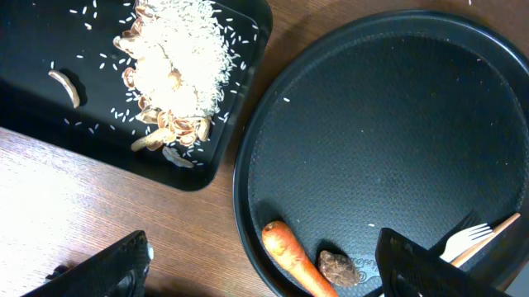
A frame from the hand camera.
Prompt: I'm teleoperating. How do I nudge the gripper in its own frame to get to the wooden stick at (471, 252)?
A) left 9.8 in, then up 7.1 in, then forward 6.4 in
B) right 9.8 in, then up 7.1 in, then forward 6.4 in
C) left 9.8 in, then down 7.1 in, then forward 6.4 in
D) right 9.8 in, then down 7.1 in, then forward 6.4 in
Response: D) right 9.8 in, then down 7.1 in, then forward 6.4 in

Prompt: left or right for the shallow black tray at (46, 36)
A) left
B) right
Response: A) left

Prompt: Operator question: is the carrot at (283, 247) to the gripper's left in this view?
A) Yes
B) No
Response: B) No

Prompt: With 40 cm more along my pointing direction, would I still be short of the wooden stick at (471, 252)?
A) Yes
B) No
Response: B) No

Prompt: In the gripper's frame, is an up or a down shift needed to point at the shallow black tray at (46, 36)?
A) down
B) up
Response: B) up

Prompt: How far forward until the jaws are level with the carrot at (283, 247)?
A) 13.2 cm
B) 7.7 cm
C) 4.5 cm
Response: A) 13.2 cm

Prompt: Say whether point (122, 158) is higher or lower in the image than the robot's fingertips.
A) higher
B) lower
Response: A) higher

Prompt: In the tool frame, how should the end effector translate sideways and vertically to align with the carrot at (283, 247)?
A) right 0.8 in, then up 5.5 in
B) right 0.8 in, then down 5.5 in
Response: B) right 0.8 in, then down 5.5 in

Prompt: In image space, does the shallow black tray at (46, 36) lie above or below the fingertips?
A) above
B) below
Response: A) above

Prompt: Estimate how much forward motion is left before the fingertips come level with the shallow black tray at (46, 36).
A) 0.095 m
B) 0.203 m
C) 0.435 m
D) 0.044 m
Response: B) 0.203 m

